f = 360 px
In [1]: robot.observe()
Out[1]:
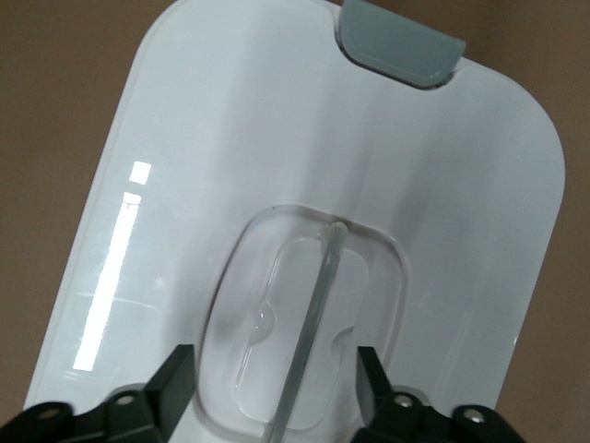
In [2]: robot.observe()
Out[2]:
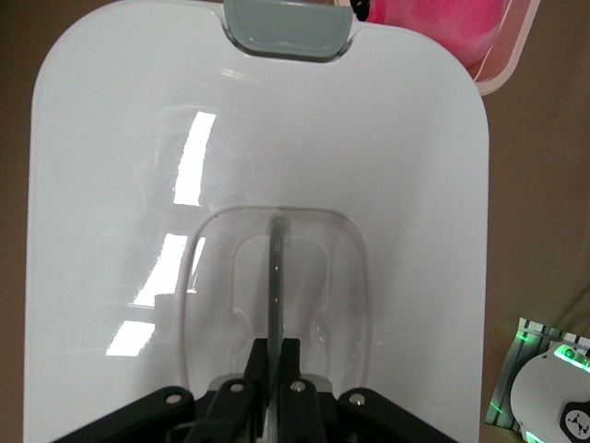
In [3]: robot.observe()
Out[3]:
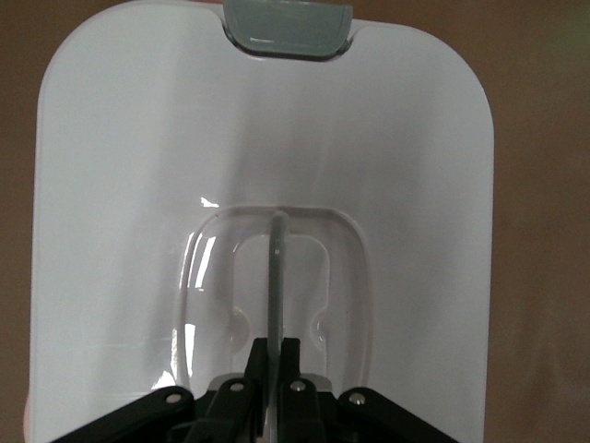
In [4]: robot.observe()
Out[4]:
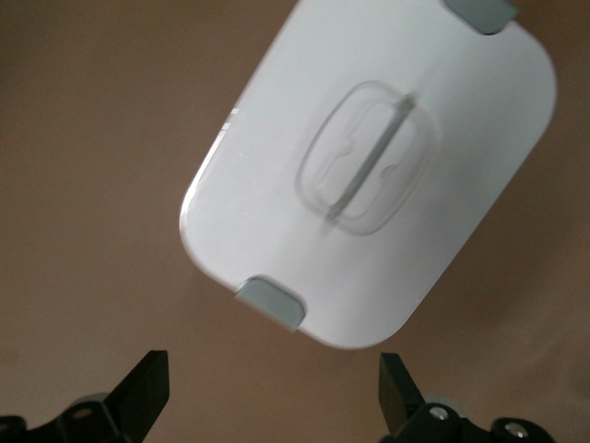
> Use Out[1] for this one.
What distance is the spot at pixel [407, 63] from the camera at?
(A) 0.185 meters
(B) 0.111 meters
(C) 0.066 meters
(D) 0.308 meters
(A)
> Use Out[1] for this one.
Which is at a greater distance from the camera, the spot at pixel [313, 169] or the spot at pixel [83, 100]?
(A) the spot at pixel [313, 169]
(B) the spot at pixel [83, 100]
(B)
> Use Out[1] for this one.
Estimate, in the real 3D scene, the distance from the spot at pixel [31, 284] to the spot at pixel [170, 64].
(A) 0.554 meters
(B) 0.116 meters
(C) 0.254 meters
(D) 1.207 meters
(C)
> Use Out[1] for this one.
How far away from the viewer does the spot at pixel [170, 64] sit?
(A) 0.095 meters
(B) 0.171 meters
(B)
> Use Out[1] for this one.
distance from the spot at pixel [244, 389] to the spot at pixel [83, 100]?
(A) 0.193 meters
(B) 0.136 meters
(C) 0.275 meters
(C)
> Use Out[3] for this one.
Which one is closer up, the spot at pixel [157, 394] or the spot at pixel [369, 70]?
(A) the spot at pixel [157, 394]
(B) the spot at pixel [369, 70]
(A)
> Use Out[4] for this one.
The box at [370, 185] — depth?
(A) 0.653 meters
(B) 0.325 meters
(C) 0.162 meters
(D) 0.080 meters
(B)
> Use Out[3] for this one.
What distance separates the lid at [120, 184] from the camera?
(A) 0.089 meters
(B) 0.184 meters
(B)
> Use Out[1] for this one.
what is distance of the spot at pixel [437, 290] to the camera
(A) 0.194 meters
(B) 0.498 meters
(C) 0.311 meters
(A)
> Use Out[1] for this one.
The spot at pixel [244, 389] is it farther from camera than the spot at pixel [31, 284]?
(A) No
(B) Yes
(A)
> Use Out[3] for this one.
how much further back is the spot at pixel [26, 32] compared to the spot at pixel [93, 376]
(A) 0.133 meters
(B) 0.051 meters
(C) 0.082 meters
(A)
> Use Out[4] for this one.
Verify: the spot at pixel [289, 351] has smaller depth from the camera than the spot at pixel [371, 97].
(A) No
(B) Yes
(A)
